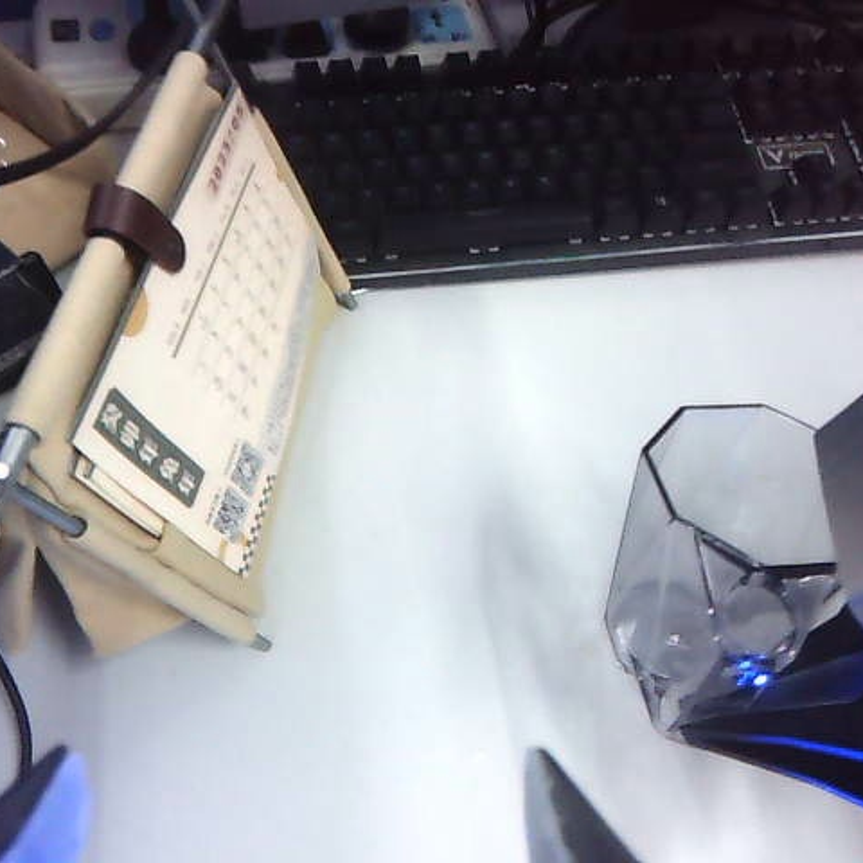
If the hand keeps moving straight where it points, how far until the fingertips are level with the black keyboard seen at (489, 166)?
0.396 metres
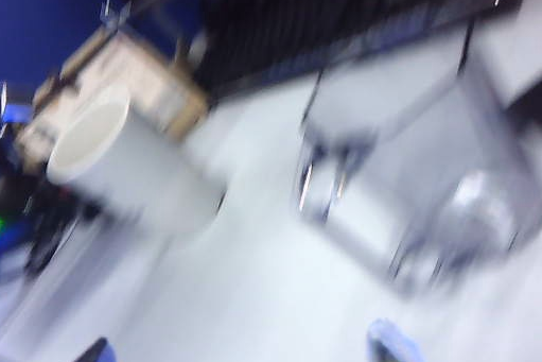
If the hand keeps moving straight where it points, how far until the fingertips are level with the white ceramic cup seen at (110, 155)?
0.240 metres
